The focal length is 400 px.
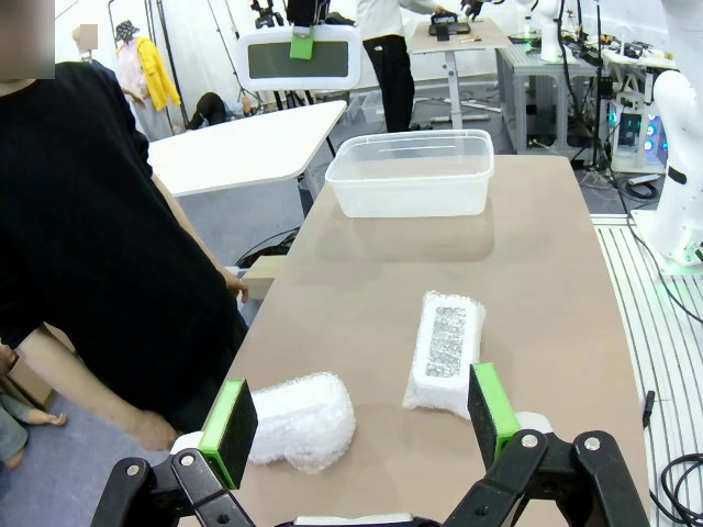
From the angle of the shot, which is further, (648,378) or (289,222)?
(289,222)

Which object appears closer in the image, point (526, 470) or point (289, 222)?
point (526, 470)

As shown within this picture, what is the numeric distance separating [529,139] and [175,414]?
265.6 cm

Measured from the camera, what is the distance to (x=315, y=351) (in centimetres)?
59.1

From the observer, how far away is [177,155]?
143.1 centimetres

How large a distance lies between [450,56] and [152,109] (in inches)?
117.57

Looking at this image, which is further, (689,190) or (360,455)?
(689,190)

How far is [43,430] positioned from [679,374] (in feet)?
8.770

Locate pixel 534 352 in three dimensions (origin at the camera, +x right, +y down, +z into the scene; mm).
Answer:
(247, 114, 506)

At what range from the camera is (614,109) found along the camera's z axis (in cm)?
197.6

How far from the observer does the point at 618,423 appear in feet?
1.298

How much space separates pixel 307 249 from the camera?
0.784 metres

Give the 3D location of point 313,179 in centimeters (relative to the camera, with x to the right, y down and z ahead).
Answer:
(-20.4, -44.7, 192.5)

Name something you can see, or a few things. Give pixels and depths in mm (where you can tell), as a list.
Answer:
- brown tabletop (527, 275): 612 mm
- clear plastic tub (412, 177)
- bare white clock (325, 60): 381 mm

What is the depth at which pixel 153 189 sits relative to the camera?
612 millimetres

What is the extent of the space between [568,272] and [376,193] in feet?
1.245

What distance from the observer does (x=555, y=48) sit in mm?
1818

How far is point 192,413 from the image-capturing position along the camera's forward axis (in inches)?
28.11
